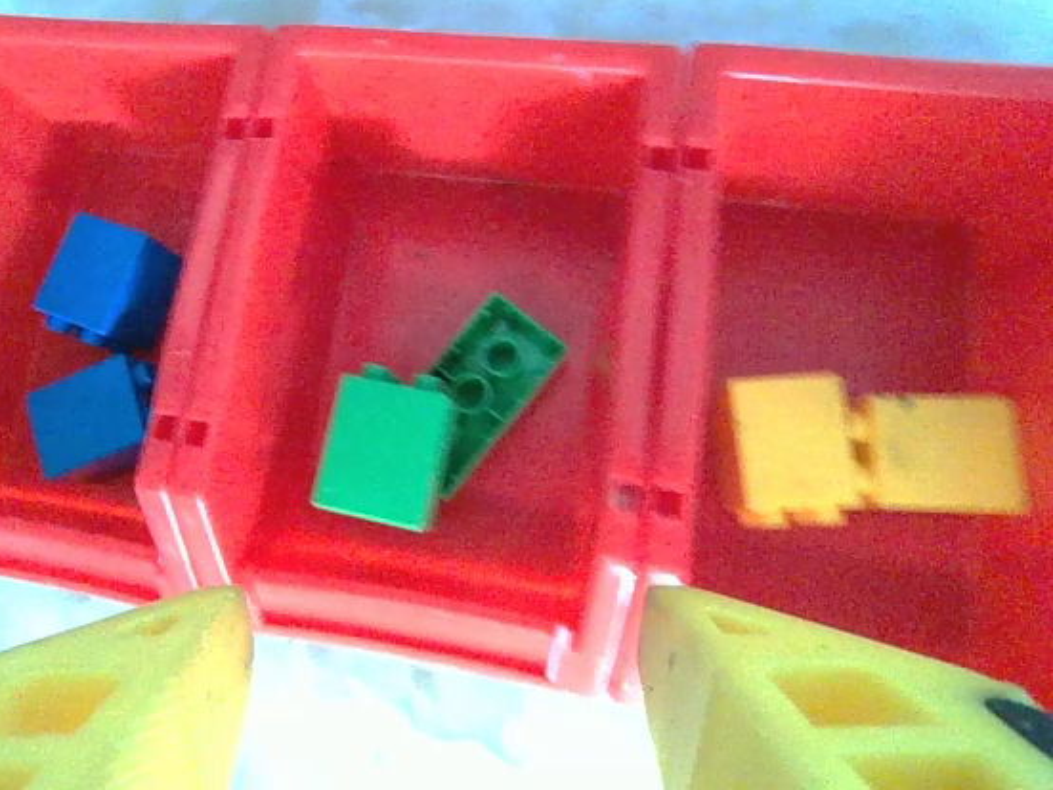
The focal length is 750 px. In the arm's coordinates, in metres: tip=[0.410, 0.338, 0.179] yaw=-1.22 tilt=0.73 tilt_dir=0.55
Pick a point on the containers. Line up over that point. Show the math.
Containers: pixel (461, 54)
Where the gripper would land: (527, 571)
Error right in the picture ≈ -0.009 m
Error up in the picture ≈ 0.144 m
Picture right, in the arm's axes = (cos(yaw), sin(yaw)) = (cos(-1.22), sin(-1.22)) = (0.344, -0.939)
Picture up, in the arm's axes = (-sin(yaw), cos(yaw)) = (0.939, 0.344)
Move = error right · picture right + error up · picture up = -0.009 · (0.344, -0.939) + 0.144 · (0.939, 0.344) = (0.132, 0.058) m
New position = tip + move = (0.410, 0.338) + (0.132, 0.058) = (0.542, 0.396) m
Length of the move = √(0.132² + 0.058²) = 0.144 m
Lined up before the move (within 0.02 m)? 0.144 ≥ 0.02, so no
